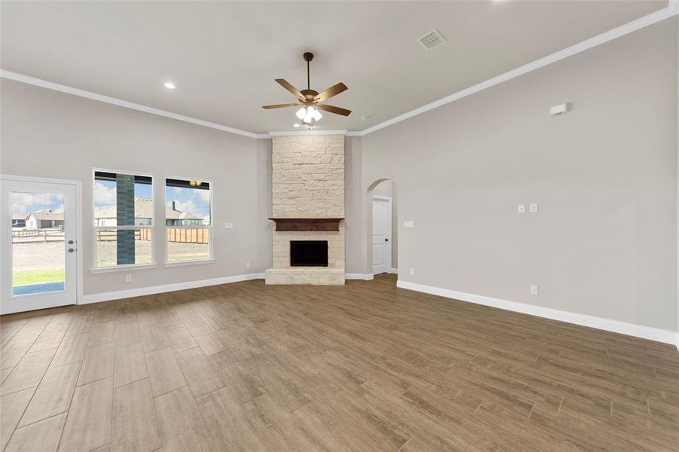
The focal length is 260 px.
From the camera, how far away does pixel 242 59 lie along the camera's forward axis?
11.4 ft

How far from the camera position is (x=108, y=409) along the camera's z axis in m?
1.82

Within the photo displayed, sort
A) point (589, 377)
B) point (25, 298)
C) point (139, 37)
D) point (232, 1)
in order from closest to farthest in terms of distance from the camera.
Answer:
1. point (589, 377)
2. point (232, 1)
3. point (139, 37)
4. point (25, 298)

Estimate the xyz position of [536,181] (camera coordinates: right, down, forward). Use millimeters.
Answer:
(2744, -615, 3635)

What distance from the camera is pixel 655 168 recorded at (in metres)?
2.84

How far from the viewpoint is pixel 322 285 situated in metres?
5.54

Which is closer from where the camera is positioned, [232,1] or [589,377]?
[589,377]

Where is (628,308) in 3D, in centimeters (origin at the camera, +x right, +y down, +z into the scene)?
(330, 94, 298)

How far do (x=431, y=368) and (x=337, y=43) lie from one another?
370 centimetres

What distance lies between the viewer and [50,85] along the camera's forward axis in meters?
4.02

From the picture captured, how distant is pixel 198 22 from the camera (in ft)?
9.36

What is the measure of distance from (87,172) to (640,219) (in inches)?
306

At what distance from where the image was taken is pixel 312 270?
5793 millimetres

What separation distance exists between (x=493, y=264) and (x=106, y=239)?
6519 millimetres

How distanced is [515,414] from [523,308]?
8.10 ft

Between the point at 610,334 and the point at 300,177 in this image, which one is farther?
the point at 300,177

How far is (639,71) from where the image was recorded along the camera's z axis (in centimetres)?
292

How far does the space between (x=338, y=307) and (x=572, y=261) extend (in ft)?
10.5

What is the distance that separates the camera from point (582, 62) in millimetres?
3252

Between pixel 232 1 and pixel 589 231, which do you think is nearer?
pixel 232 1

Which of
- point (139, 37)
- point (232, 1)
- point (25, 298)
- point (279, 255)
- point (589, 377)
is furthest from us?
point (279, 255)

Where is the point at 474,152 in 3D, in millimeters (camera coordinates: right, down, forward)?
(2225, -1212, 4297)

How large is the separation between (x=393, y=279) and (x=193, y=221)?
15.3ft
